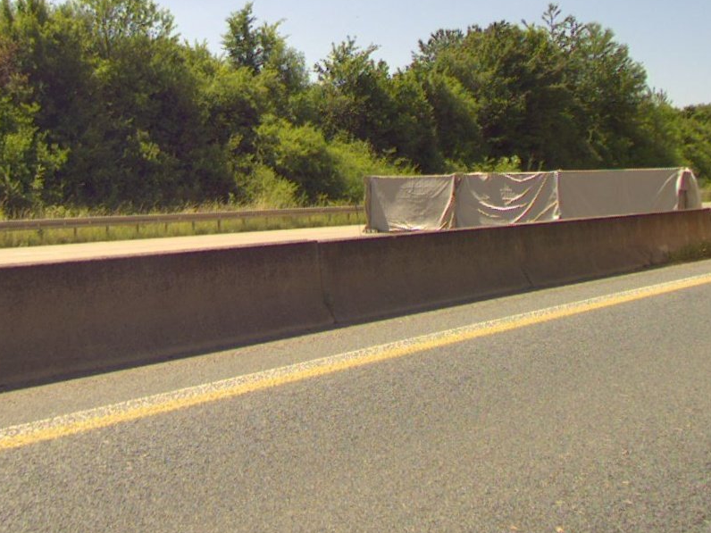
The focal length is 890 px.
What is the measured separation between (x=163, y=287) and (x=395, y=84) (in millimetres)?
46558

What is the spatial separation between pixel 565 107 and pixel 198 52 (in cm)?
3464

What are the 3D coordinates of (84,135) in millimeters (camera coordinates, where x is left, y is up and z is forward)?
(10475, 4831, 33278)

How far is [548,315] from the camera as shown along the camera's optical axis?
9496mm

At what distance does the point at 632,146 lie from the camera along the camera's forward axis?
75094mm

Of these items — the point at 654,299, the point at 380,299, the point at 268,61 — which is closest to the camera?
the point at 380,299

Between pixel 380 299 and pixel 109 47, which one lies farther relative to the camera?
pixel 109 47

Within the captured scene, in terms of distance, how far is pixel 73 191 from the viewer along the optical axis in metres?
32.9

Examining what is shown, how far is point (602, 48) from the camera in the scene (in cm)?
7759

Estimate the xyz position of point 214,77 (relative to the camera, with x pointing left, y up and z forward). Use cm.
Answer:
(670, 880, 4231)

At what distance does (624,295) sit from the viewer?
436 inches

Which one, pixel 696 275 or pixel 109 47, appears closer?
pixel 696 275

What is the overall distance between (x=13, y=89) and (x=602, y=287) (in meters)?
27.1

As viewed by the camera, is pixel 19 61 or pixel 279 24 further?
pixel 279 24

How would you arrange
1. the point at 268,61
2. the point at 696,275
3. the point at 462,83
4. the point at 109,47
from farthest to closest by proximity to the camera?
the point at 462,83
the point at 268,61
the point at 109,47
the point at 696,275

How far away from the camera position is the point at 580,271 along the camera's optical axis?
12883 millimetres

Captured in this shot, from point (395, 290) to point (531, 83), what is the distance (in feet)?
193

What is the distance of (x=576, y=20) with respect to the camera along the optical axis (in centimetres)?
7740

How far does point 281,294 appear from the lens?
8.23 m

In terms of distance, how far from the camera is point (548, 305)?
1023 cm

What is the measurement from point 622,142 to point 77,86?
1968 inches

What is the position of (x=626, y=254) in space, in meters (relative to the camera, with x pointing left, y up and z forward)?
(-3.85, 0.24, 14.34)

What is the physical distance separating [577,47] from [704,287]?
2667 inches
